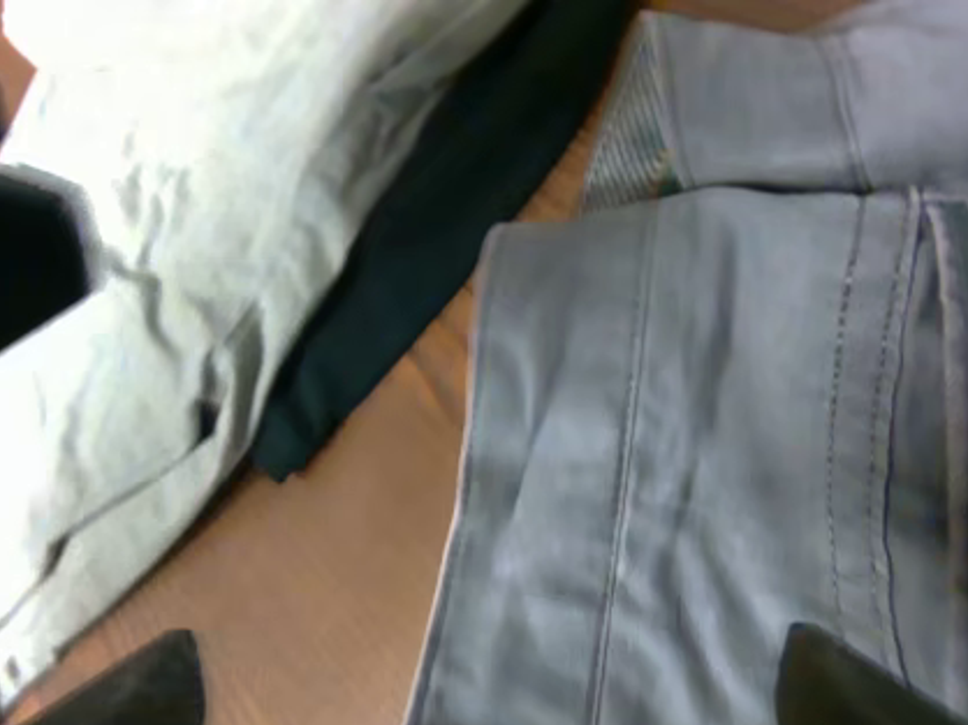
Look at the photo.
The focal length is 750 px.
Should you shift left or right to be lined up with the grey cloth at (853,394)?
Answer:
I'm going with right.
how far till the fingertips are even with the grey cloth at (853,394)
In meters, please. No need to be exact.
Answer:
0.05 meters from the fingertips.
